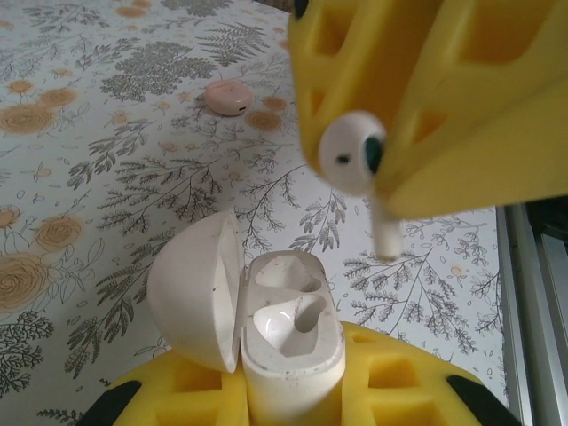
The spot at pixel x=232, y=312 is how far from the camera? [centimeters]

Close to 6.9 centimeters.

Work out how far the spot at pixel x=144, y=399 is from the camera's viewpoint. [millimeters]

The spot at pixel x=144, y=399 sits about 57 millimeters away.

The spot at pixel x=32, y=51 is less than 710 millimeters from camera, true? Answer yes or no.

Yes.

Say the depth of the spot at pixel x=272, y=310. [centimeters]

7.2 centimeters.

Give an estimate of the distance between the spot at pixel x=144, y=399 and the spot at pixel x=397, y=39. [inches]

Estimated: 3.2 inches.

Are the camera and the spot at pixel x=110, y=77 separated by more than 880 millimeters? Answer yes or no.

No.

